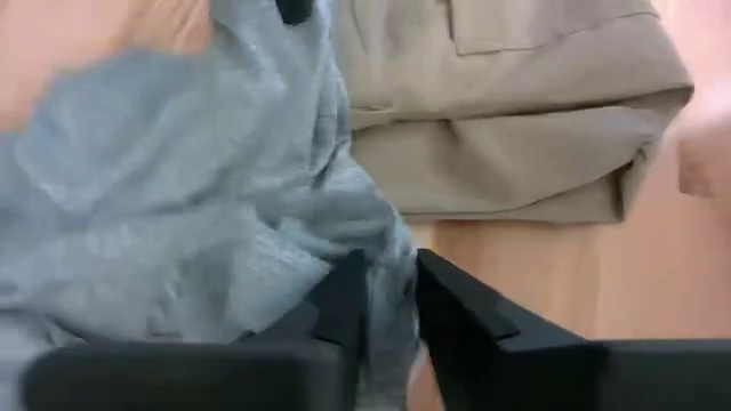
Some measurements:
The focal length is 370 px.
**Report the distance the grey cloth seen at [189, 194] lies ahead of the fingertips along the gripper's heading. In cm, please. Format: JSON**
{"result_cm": 6.2}

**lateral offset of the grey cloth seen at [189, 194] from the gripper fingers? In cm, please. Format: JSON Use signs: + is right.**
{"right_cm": -8.9}

